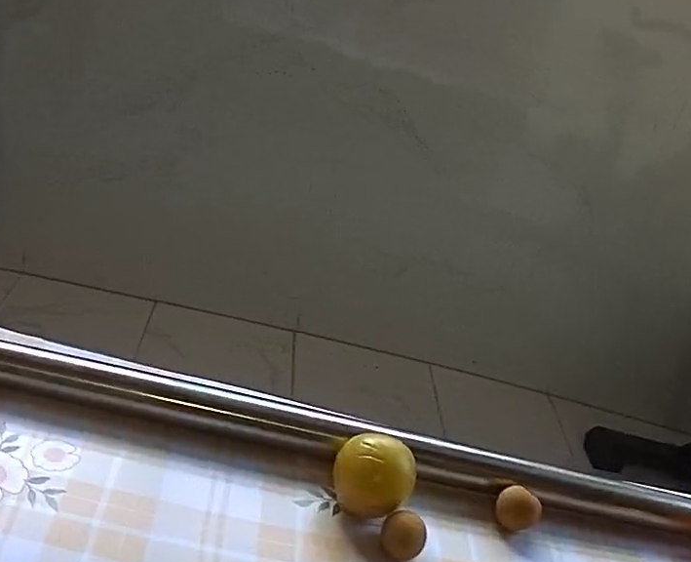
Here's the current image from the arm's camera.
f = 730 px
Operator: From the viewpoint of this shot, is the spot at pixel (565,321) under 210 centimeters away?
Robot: Yes.
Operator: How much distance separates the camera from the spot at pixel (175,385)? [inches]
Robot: Approximately 16.3 inches.
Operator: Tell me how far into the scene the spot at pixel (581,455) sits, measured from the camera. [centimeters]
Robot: Approximately 143.9 centimeters.
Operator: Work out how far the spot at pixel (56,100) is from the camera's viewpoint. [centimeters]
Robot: Approximately 127.7 centimeters.
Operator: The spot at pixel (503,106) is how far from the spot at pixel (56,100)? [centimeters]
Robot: Approximately 82.6 centimeters.
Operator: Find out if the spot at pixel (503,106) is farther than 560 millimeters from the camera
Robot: Yes.
